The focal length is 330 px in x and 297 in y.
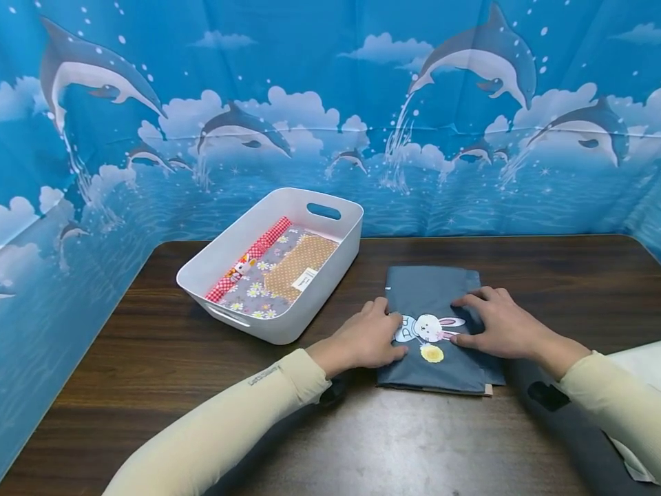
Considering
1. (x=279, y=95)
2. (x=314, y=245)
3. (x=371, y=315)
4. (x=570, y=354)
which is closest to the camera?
(x=570, y=354)

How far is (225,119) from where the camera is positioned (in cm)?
54.7

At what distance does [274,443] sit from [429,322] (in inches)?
11.55

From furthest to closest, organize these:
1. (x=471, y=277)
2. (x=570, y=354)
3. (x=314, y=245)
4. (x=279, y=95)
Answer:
(x=314, y=245) > (x=471, y=277) > (x=279, y=95) > (x=570, y=354)

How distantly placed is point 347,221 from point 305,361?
0.358 metres

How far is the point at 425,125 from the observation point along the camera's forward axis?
1.801 ft

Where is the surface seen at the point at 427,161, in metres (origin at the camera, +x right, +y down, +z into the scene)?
(0.178, -0.176, 0.589)

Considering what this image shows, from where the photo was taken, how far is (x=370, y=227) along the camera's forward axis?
722 millimetres

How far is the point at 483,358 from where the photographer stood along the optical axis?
1.564ft

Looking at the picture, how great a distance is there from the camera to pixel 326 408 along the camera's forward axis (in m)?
0.460

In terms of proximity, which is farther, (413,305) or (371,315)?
(413,305)

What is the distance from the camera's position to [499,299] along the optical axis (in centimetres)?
46.8

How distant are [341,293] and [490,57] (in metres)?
0.465

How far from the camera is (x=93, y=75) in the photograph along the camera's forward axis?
0.493 meters

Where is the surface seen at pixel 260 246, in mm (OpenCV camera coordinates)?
(-138, -3, 660)

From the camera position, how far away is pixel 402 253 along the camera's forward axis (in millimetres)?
719

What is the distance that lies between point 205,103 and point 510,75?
0.463 m

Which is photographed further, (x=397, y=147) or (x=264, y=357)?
(x=397, y=147)

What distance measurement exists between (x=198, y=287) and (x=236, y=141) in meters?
0.285

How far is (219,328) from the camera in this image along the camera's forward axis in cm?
57.1

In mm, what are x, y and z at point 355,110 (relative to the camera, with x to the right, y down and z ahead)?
(42, -252, 541)

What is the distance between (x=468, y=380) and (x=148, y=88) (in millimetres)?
670

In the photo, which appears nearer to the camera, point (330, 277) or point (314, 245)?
point (330, 277)
